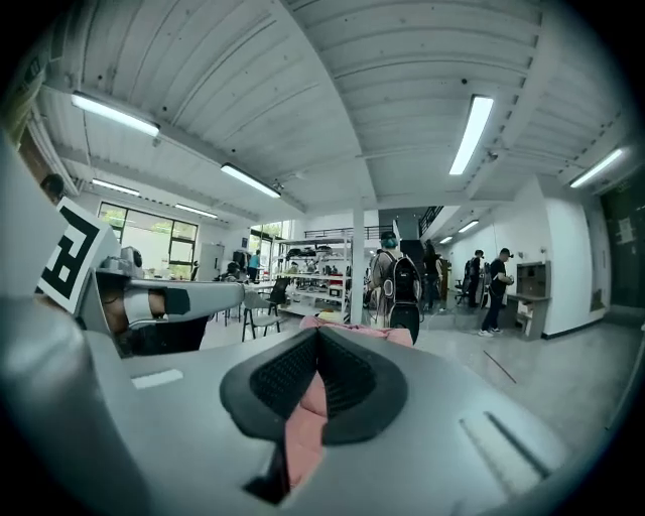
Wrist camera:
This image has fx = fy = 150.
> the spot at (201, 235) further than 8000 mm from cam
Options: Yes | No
No
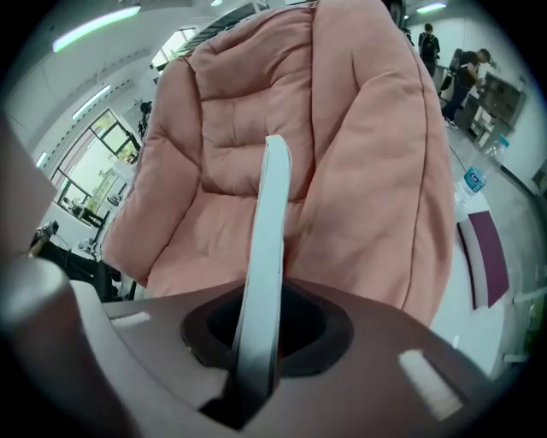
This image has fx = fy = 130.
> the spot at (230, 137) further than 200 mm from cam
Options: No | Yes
Yes
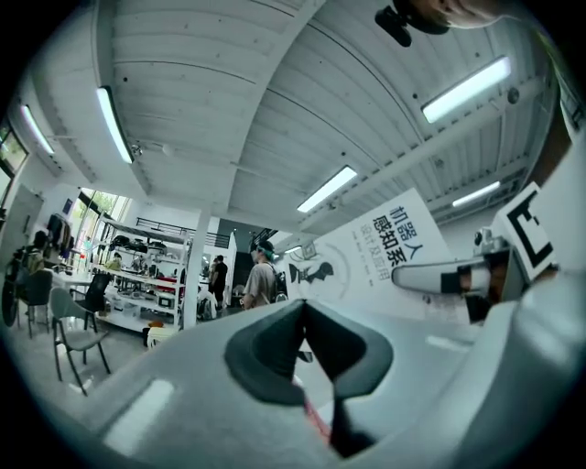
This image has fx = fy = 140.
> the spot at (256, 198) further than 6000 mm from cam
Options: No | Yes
No
